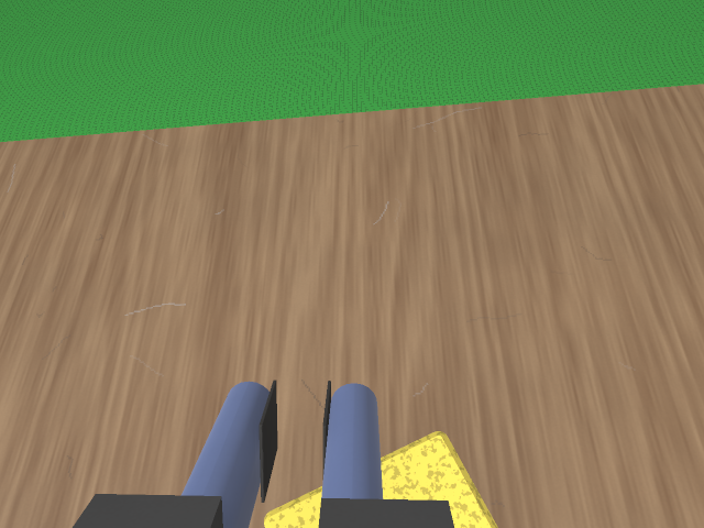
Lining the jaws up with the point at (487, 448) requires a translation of 5.9 centimetres to the right and 2.4 centimetres down.
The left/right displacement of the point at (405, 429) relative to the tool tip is 3.2 centimetres to the right.
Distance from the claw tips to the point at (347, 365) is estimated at 5.2 centimetres.
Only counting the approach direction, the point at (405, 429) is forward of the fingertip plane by 3.0 centimetres.
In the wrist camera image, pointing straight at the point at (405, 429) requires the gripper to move down.
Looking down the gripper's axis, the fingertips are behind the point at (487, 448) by 2.3 centimetres.
